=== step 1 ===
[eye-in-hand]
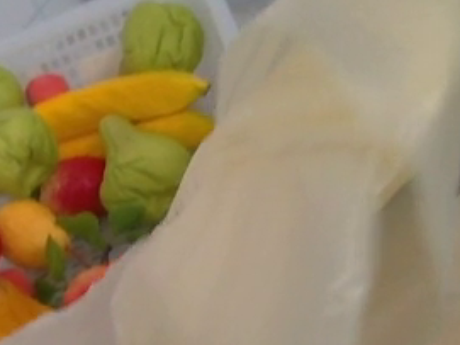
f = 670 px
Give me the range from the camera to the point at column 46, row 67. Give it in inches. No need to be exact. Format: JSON {"result_in": 23}
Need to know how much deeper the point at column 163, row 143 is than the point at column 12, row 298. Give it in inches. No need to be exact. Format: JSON {"result_in": 3}
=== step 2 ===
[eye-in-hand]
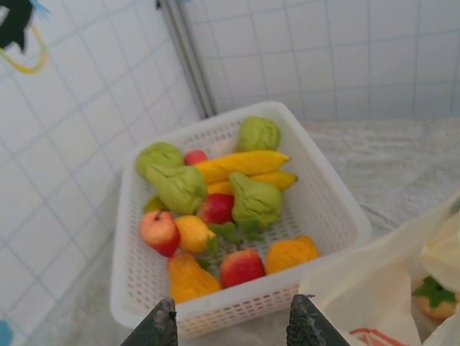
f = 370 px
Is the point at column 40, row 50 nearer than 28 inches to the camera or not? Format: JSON {"result": true}
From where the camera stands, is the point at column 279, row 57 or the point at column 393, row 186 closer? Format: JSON {"result": "point at column 393, row 186"}
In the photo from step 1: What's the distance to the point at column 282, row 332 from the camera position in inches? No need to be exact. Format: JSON {"result_in": 3}
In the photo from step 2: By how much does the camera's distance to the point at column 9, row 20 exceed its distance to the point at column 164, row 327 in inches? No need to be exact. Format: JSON {"result_in": 16}
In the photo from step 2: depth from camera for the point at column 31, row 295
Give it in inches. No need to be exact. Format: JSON {"result_in": 20}
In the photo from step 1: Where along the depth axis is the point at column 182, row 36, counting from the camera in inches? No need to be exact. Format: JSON {"result_in": 21}
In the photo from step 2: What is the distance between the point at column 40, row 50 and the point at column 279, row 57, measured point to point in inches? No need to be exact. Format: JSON {"result_in": 17}
